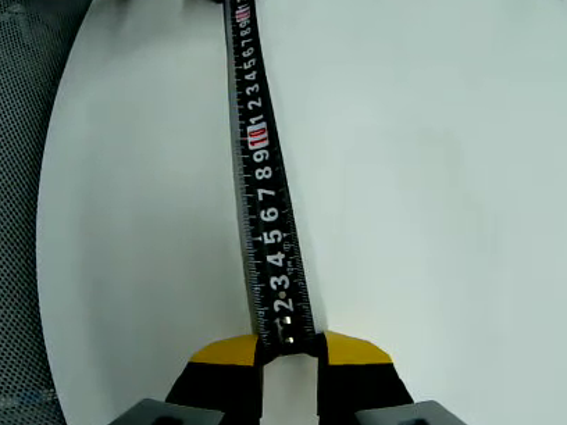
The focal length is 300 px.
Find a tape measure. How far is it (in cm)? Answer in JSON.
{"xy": [274, 264], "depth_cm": 11.5}
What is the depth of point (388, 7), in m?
0.180
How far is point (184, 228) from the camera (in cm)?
13.8
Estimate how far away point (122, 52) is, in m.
0.172
